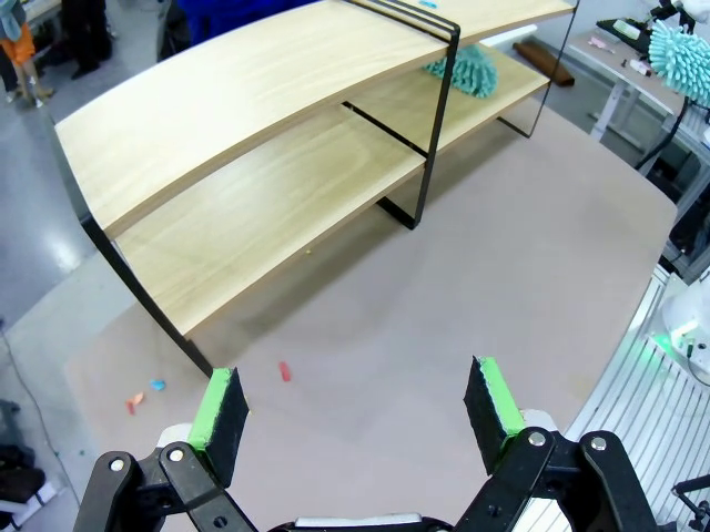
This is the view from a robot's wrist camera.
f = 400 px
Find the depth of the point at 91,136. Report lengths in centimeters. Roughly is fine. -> 30cm
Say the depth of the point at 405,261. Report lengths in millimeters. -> 646mm
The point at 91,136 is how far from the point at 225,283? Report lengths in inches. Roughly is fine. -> 8in
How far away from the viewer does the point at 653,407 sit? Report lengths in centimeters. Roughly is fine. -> 64cm
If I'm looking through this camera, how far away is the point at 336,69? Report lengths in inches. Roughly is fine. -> 14in
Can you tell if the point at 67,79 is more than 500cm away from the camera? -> no
